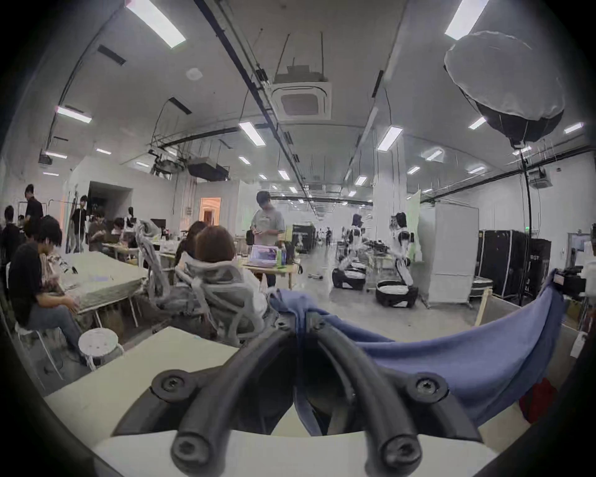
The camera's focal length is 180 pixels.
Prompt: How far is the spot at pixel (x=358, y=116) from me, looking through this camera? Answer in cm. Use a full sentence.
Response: The spot at pixel (x=358, y=116) sits 449.1cm from the camera.

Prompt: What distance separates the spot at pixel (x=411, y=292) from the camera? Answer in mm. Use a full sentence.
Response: Measured from the camera, the spot at pixel (x=411, y=292) is 2376mm away.

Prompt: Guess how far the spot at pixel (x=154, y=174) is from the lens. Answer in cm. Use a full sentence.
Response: In camera coordinates, the spot at pixel (x=154, y=174) has a depth of 508.1cm.

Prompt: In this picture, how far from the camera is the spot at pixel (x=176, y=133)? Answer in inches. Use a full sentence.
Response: The camera is separated from the spot at pixel (x=176, y=133) by 197.8in.

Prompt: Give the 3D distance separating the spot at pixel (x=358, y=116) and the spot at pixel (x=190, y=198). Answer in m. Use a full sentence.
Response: The straight-line distance between the spot at pixel (x=358, y=116) and the spot at pixel (x=190, y=198) is 7.064m.

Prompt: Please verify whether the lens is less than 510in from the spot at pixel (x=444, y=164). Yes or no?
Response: yes

